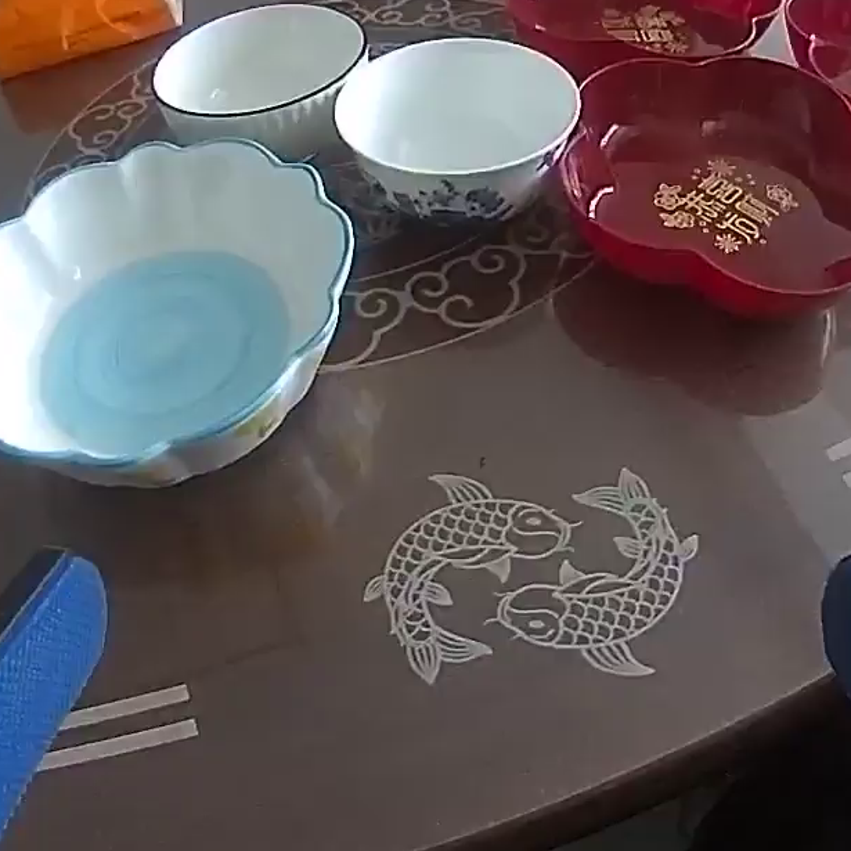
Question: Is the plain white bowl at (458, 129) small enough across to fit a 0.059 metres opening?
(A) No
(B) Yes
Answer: A

